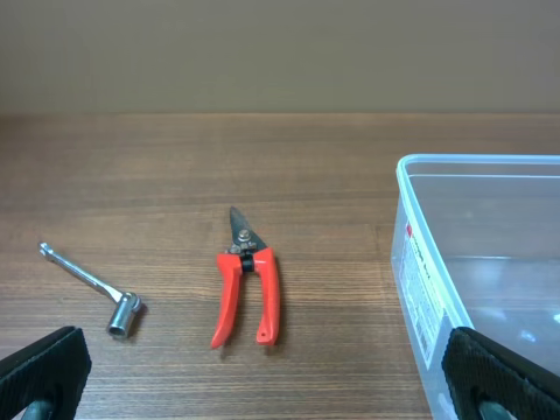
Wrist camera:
- Panning which way, right or left, would be sensible if you want the container near (516,260) centred in the shot?
- Right.
- Hit the container near (516,260) from its left side, as seen in the image: would it move toward the picture's middle?
- No.
